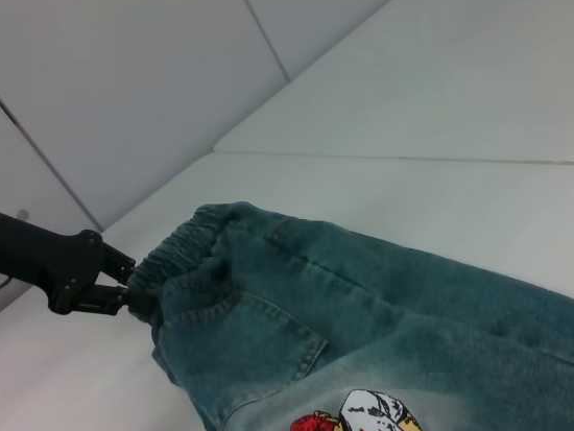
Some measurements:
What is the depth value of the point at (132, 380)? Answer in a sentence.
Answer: The distance between the lens and the point at (132, 380) is 51.9 cm.
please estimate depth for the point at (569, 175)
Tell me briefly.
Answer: The depth at the point at (569, 175) is 44.3 cm.
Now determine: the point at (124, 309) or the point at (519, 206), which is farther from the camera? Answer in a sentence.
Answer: Comparing the point at (124, 309) with the point at (519, 206), the object at greater depth is the point at (124, 309).
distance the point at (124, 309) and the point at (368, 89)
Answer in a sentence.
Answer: Going straight from the point at (124, 309) to the point at (368, 89) covers 39.0 cm.
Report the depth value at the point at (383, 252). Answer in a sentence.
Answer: The picture puts the point at (383, 252) at a depth of 45.8 cm.
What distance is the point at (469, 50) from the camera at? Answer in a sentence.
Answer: The estimated depth of the point at (469, 50) from the camera is 71.8 cm.
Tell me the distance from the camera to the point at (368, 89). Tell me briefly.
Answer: The point at (368, 89) sits 77.9 cm from the camera.
